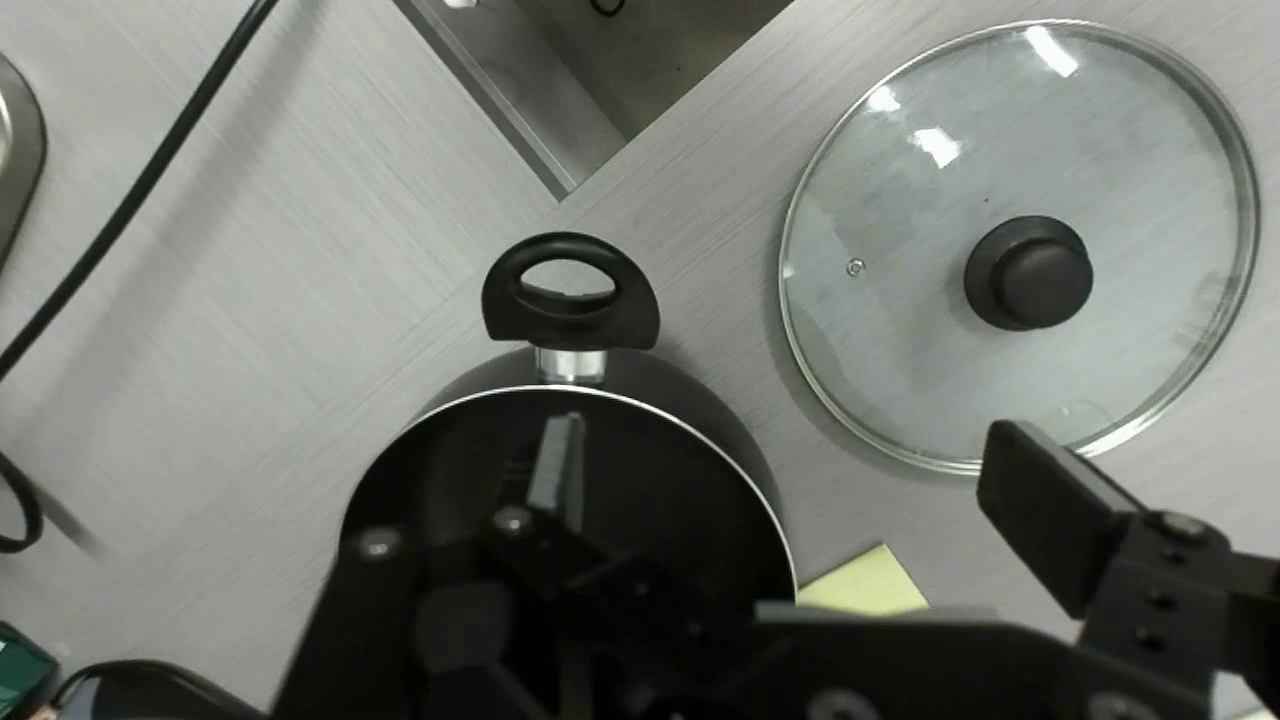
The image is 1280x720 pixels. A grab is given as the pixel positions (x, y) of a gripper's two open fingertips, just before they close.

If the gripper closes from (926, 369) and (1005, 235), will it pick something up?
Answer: No

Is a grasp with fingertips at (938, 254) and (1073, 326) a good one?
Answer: Yes

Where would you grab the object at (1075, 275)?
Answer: [[975, 338], [1064, 201]]

